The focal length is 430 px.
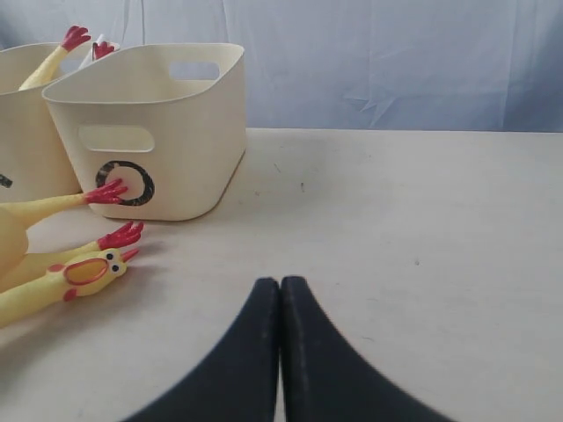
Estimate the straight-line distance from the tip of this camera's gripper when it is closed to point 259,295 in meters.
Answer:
0.018

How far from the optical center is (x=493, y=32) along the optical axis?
0.668 m

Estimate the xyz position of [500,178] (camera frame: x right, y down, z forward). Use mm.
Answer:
(262, -17, 521)

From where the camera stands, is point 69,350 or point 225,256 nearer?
point 69,350

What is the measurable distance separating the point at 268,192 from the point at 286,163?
0.079 meters

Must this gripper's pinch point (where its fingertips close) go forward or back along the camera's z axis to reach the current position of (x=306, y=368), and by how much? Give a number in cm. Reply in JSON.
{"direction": "back", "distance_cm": 4.6}

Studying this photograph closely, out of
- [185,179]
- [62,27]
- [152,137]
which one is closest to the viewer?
[152,137]

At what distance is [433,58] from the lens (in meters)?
0.706

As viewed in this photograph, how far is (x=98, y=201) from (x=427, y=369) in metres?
0.340

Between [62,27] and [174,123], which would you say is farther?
[62,27]

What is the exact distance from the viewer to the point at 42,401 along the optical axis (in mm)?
303

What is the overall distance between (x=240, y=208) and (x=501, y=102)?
49.3cm

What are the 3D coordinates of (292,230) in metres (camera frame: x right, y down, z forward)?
(0.013, 0.040, 0.456)

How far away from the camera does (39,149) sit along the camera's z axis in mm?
481

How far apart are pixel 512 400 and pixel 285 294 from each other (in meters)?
0.259

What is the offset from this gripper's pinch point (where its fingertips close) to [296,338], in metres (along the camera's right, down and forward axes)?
(0.004, -0.003, -0.034)

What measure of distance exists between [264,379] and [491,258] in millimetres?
387

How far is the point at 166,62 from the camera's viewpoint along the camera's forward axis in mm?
627

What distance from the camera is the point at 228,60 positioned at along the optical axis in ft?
1.966

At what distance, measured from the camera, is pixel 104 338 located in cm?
34.8

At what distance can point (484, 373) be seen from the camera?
0.302 meters

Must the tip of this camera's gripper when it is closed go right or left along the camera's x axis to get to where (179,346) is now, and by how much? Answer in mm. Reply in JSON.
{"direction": "left", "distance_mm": 77}

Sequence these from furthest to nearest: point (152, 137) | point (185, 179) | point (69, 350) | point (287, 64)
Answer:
point (287, 64)
point (185, 179)
point (152, 137)
point (69, 350)

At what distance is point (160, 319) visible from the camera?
361mm

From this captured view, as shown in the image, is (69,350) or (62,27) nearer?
(69,350)

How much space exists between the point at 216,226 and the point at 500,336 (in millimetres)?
284

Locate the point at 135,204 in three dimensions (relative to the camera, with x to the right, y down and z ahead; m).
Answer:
(-0.156, 0.012, 0.466)
